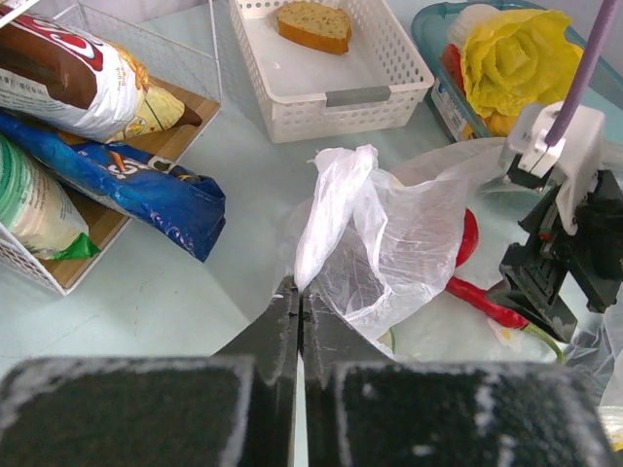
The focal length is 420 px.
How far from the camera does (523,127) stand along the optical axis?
0.825ft

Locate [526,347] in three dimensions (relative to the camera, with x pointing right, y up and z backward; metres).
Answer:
(0.222, -0.118, -0.432)

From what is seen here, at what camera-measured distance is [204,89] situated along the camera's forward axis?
566mm

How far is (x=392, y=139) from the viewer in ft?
1.847

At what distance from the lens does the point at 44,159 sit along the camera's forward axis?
33.7cm

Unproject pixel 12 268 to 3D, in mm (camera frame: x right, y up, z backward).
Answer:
(-294, -34, -405)

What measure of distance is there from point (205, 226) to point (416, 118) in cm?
35.8

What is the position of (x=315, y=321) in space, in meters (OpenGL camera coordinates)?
(0.001, -0.021, -0.100)

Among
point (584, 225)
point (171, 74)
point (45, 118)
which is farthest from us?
point (171, 74)

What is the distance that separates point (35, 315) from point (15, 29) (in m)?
0.248

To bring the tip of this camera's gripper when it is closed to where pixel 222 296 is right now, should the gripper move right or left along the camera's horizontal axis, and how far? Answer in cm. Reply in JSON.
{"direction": "left", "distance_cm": 8.7}

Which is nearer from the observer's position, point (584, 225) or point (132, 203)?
point (584, 225)

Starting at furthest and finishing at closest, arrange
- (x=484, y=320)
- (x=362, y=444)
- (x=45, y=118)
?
(x=484, y=320) → (x=45, y=118) → (x=362, y=444)

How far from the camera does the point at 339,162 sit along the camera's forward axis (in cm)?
13.3

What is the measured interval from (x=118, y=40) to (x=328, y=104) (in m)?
0.349

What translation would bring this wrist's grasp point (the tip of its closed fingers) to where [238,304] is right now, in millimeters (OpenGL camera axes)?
(-70, -52, -272)

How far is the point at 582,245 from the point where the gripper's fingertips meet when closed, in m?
0.214

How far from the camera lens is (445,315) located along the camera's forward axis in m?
0.441

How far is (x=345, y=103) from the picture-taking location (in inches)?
18.96

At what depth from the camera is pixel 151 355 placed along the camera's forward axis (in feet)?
1.264

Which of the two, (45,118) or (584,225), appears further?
(45,118)

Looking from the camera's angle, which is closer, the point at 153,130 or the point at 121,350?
the point at 121,350

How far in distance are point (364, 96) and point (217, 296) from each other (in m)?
0.276

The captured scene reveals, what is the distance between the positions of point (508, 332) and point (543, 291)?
175 millimetres

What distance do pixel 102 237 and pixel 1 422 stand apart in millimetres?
438

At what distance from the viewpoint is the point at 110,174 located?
352 millimetres

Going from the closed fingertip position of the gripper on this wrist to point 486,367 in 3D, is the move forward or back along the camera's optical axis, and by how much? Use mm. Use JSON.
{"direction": "back", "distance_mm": 115}
